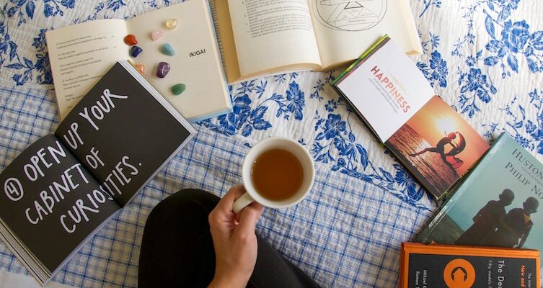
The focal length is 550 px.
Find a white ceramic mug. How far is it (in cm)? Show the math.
Pixel: (249, 178)
Endpoints: (234, 204), (306, 150)
Apparent span = sqrt((306 - 234)^2 + (204 - 150)^2) = 90 px
Actual span: about 11.3 cm
Distance = focal length * actual span / apparent span = 550 * 11.3 / 90 = 69.1 cm
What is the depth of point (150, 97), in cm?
82.5
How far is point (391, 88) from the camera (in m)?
0.847
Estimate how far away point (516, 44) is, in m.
0.879
